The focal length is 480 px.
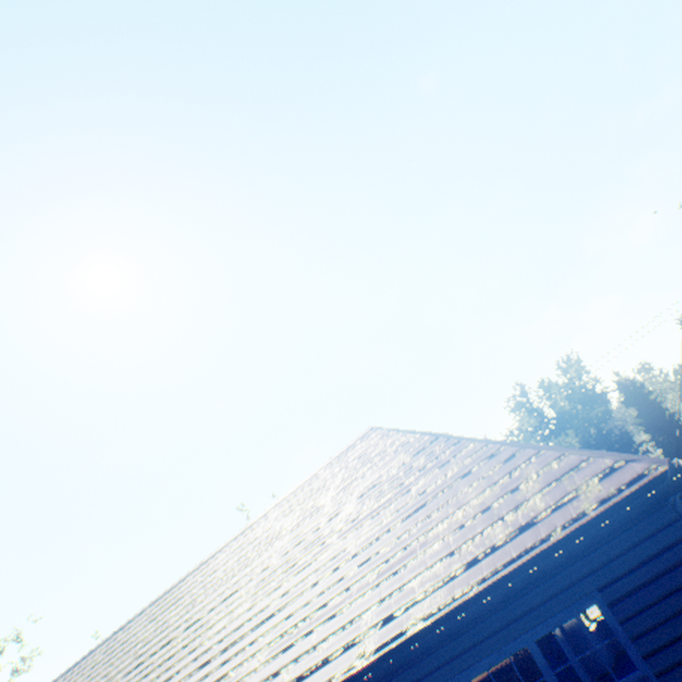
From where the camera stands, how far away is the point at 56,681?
58.8 feet

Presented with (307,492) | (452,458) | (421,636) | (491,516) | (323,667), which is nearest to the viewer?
(421,636)

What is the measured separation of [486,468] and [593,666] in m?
10.2

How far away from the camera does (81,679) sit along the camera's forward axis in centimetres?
1571

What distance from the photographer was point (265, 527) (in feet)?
44.2

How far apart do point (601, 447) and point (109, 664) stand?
3697 centimetres

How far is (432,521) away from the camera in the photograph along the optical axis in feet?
24.5

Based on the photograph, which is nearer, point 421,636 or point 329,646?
point 421,636

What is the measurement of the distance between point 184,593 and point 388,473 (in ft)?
26.4

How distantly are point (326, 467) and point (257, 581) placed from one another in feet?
10.5

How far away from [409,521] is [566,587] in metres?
2.98

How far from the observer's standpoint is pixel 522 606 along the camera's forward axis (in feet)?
18.4

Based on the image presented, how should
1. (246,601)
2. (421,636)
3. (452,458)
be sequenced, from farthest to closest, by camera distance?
(246,601) > (452,458) > (421,636)

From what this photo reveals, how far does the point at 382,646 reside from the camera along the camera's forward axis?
6.30 meters

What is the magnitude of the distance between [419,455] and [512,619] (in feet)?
13.2

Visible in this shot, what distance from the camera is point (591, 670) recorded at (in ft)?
43.4

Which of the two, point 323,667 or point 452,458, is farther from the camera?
point 452,458

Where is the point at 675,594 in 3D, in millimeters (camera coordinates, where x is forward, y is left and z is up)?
(4772, -3432, -2583)

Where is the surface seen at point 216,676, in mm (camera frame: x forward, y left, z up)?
(9221, 2077, -5809)

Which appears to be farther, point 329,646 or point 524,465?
point 329,646

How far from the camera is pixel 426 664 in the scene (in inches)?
241

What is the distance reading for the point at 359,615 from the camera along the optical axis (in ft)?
23.5

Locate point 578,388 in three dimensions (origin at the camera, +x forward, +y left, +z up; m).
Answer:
(37.22, -19.32, -3.83)
